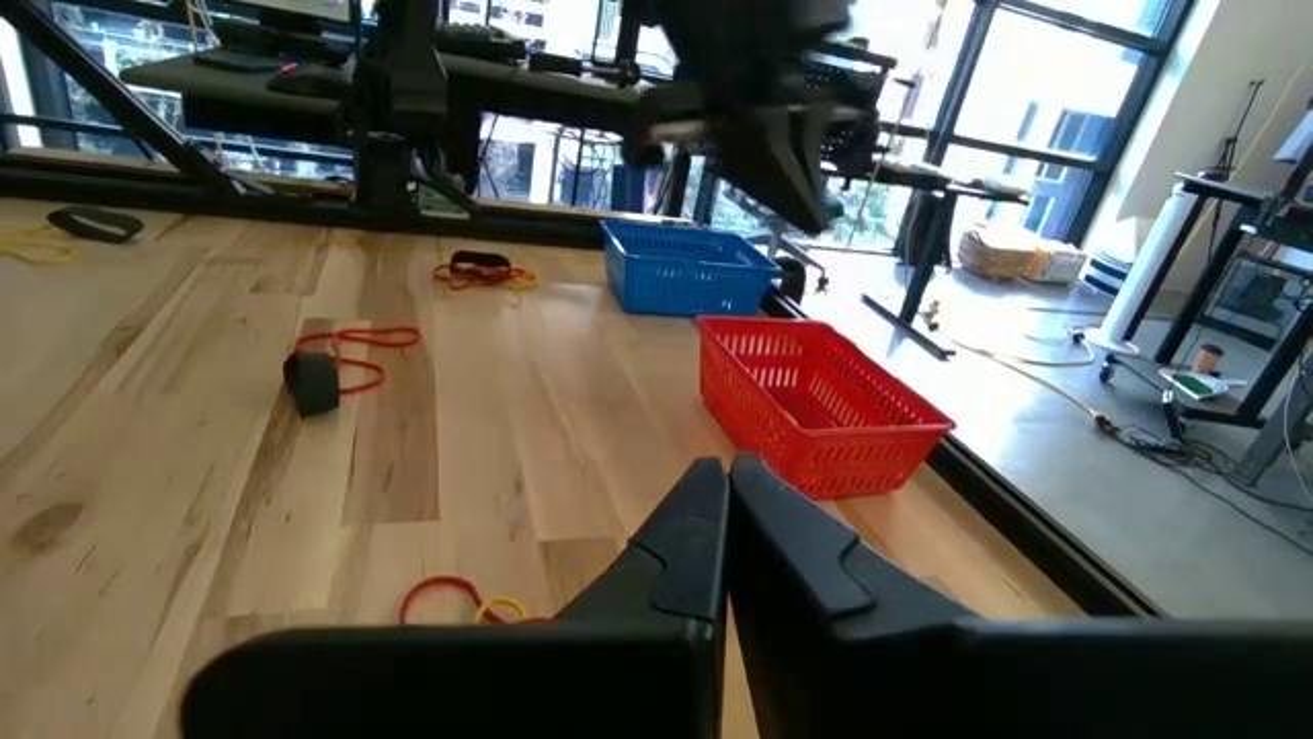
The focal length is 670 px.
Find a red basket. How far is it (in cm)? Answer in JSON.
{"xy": [854, 450], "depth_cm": 36.8}
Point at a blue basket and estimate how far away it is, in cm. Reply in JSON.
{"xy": [682, 269], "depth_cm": 58.6}
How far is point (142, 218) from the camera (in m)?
0.584
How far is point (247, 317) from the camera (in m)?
0.460
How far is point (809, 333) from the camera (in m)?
0.502
